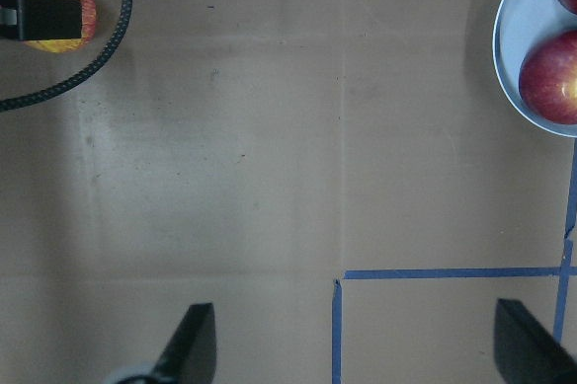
**Which way should the gripper drift, right or left, to bump into the plate at (530, 16)?**
right

**Suppose I mirror this picture across its horizontal axis. Would the plate at (530, 16) then appear on the left or right?**
right

